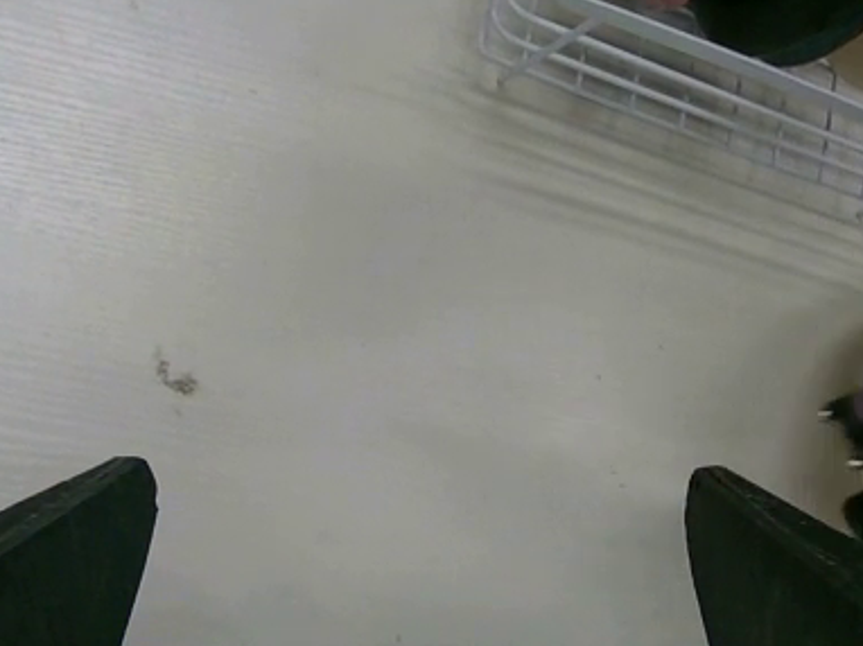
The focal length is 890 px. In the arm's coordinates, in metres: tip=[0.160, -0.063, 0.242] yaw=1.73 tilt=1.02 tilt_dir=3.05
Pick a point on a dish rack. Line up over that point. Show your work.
Dish rack: at (850, 156)
Spot straight below the gripper: (219, 465)
Gap right in the picture ≈ 0.345 m
Gap up in the picture ≈ 0.175 m
Picture right, in the arm's axes = (cos(yaw), sin(yaw)) = (cos(1.73), sin(1.73)) = (-0.159, 0.987)
Picture up, in the arm's axes = (-sin(yaw), cos(yaw)) = (-0.987, -0.159)
Move = gap right * picture right + gap up * picture up = 0.345 * (-0.159, 0.987) + 0.175 * (-0.987, -0.159) = (-0.228, 0.313) m
Target = tip + move = (0.160, -0.063) + (-0.228, 0.313) = (-0.068, 0.250) m
Distance to move = sqrt((-0.228)^2 + 0.313^2) = 0.387 m
Lined up to begin with (within 0.02 m)? 0.387 >= 0.02, so no
